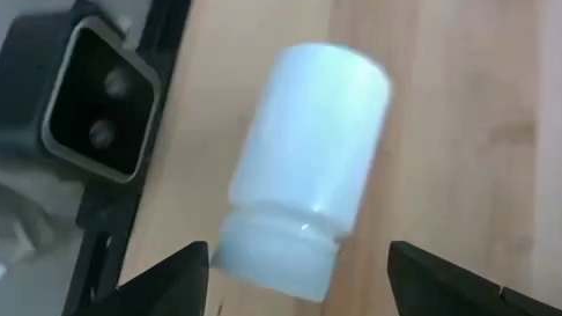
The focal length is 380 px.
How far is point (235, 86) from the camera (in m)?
0.15
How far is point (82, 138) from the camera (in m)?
0.12
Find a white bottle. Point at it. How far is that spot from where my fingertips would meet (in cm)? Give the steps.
Where the fingertips would meet: pixel (308, 261), depth ≈ 10.9 cm
White bottle: pixel (298, 182), depth ≈ 9.4 cm
Forward = object depth - fingertip depth = 9.4 - 10.9 = -1.5 cm
Right of the fingertips ≈ -0.4 cm
Down from the fingertips ≈ -2.2 cm
Distance = √(forward² + right² + down²) = √((-1.5)² + (-0.4)² + (-2.2)²) = 2.7 cm
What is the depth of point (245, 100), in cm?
15.2
